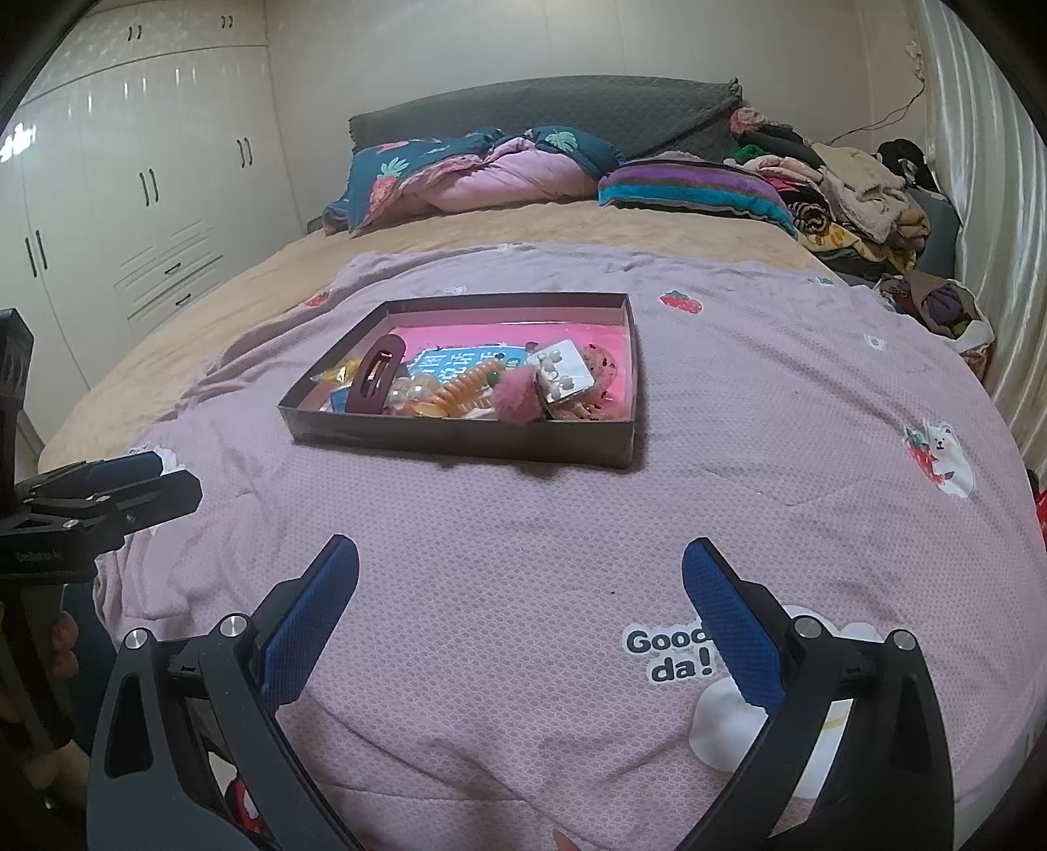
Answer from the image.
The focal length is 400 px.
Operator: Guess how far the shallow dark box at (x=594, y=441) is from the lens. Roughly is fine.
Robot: 26 cm, roughly.
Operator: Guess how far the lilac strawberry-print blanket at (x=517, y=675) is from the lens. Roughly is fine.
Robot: 17 cm, roughly.
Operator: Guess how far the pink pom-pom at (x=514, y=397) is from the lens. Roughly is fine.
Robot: 25 cm, roughly.
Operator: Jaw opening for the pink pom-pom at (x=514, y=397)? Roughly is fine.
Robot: I'd say 3 cm.
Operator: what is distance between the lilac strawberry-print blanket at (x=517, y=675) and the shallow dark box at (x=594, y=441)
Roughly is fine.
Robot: Close to 15 cm.
